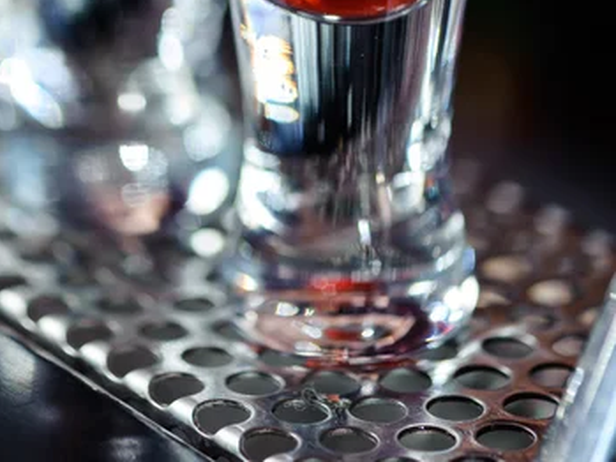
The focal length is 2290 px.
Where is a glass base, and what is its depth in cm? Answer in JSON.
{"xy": [353, 311], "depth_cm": 32.9}
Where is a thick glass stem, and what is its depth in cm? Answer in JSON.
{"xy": [352, 175], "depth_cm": 33.1}
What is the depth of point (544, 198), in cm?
35.4
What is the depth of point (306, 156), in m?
0.332
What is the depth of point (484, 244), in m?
0.348
